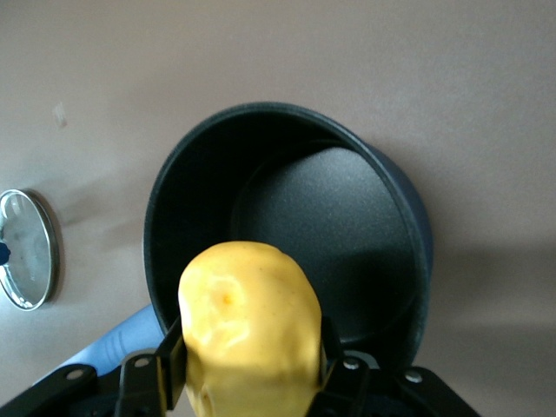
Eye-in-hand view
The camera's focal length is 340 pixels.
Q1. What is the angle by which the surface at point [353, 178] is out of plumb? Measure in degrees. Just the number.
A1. 89

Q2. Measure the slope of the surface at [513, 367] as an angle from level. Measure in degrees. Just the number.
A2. 0

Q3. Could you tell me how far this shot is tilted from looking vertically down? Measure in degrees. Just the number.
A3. 30

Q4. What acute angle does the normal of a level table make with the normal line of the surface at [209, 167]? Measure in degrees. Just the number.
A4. 89

